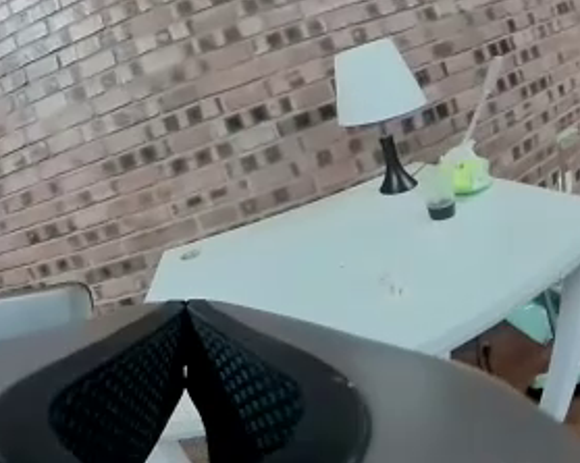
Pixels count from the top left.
| pixel (82, 297)-to-pixel (427, 133) depth gap (cm) | 84.2 |
| distance camera to pixel (217, 88) (cm) | 77.4 |
| pixel (275, 144) distance from viewpoint (cm) | 86.2 |
| distance between pixel (21, 219) and pixel (275, 144) (cm) | 82.4 |
| pixel (402, 90) observed depth (cm) | 65.5 |
| estimated depth of pixel (21, 219) (cm) | 74.4 |
| sensor-to-pixel (229, 63) distance (cm) | 76.1 |
| 3D dist pixel (427, 133) to pixel (229, 63) (cm) | 64.4 |
